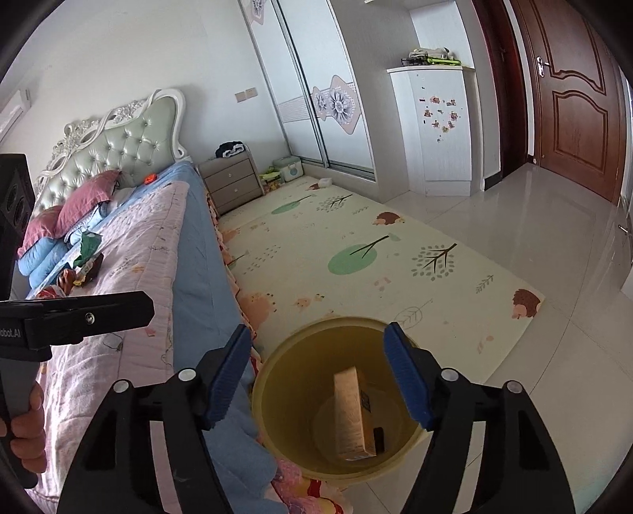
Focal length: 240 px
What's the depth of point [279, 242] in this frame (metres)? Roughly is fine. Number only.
1.2
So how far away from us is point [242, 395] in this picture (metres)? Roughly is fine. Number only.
0.3
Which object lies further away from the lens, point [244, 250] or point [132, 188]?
point [132, 188]
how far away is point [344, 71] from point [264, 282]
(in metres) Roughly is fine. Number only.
1.1
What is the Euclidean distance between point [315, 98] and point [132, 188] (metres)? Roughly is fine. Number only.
1.5
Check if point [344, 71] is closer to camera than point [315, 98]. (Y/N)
Y.
